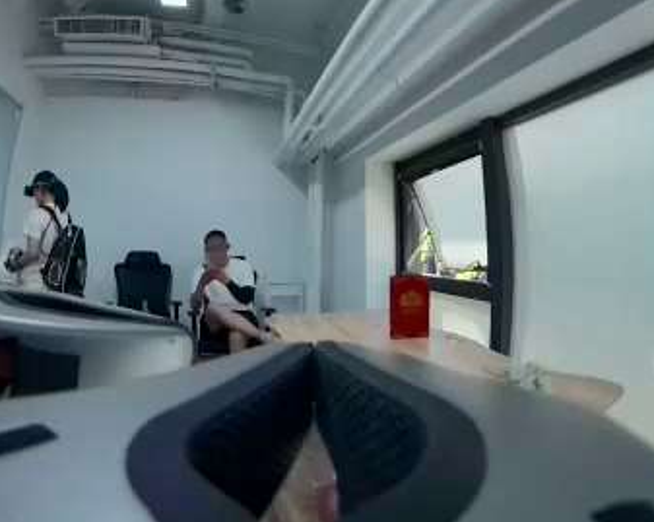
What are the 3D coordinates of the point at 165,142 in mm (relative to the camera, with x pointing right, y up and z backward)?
(-1606, 1120, -2492)

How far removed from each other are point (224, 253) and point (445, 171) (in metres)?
1.669

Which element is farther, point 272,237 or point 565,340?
point 272,237

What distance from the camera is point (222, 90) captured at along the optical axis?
2595 mm

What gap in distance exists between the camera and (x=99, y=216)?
2.362 metres

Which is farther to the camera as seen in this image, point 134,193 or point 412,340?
point 134,193

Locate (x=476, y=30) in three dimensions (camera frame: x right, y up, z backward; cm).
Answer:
(64.4, 91.8, -90.2)

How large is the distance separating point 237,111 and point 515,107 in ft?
8.304

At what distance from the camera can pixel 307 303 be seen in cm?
277.7

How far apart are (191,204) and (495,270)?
2535 millimetres

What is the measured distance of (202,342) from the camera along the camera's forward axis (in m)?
1.973

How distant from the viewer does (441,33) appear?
88.0 cm

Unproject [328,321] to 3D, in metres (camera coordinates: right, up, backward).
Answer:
(0.011, -0.317, -1.562)

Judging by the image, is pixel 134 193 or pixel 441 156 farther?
pixel 134 193

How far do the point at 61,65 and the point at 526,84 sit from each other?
3.520 metres

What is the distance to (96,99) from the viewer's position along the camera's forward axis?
7.305ft

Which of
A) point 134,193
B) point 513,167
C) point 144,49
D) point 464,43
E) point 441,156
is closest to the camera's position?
point 464,43

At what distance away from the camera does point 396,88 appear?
1315 millimetres

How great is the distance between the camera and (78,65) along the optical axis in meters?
1.755

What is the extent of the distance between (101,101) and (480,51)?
3.362 meters

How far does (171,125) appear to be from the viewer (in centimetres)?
249.2

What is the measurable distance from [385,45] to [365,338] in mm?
1263

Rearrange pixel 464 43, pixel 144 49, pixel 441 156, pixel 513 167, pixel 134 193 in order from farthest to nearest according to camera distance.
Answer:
1. pixel 134 193
2. pixel 144 49
3. pixel 441 156
4. pixel 513 167
5. pixel 464 43
